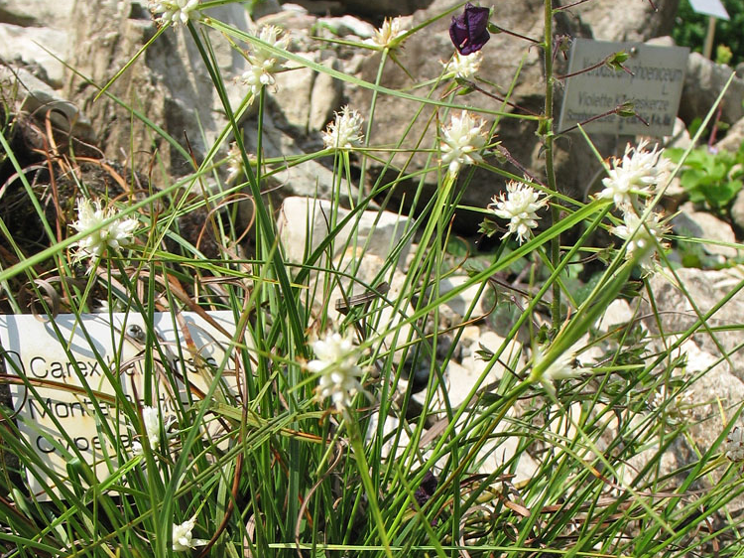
Of the plant label sign located at [103, 383] and the white flower head located at [337, 366], which sits deeper in the scene?
A) the plant label sign
B) the white flower head
A

Give me the longest visible dimension of the plant label sign located at [103, 383].
A) 29.4 centimeters
B) 11.3 centimeters
C) 18.2 centimeters
D) 7.0 centimeters
B

How much jaw opening does the white flower head located at [337, 366] require?
A) 3.0 centimeters
B) 5.2 centimeters
C) 1.8 centimeters
C

What is the longest measurement of the white flower head located at [337, 366]?
A) 1.3 centimeters
B) 2.8 centimeters
B

